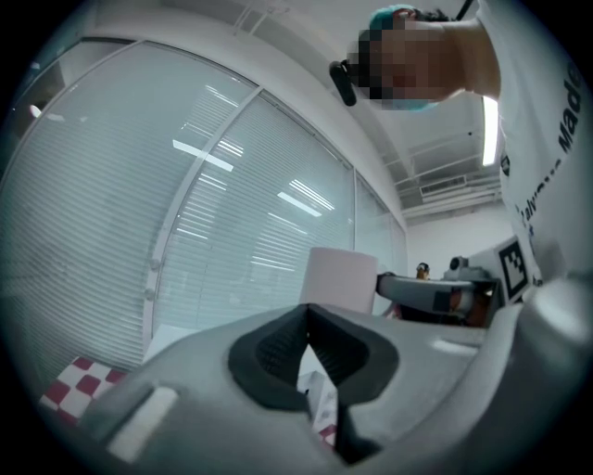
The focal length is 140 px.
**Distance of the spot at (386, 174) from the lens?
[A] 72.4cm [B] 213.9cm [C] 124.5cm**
B

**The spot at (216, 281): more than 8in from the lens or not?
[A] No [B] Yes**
B

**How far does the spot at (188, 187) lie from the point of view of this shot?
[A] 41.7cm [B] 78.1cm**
A

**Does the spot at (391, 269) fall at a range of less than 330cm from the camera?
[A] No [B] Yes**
B

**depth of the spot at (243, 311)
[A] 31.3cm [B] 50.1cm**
B

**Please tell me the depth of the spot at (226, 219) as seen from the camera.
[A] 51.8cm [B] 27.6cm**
A

